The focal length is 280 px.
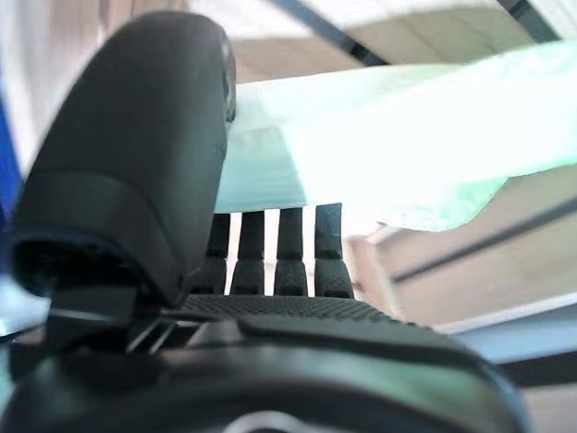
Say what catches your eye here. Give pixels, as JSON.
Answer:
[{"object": "pale green leafy cabbage", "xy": [388, 134]}]

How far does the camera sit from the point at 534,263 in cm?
26.0

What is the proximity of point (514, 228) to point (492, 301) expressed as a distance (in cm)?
7.0

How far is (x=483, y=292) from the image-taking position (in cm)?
28.9

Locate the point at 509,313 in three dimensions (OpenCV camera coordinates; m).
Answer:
(0.198, 0.087, 0.271)

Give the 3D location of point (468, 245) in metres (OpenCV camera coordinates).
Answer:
(0.181, 0.030, 0.304)

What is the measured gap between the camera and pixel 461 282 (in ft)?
1.002

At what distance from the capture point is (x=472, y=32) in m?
0.207

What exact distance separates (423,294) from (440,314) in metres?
0.025

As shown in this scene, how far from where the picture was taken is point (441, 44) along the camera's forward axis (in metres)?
0.212

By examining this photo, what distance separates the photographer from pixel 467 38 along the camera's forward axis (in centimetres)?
20.9

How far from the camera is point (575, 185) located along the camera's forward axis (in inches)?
9.65

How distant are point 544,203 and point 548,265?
53 mm

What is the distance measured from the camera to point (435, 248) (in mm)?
332
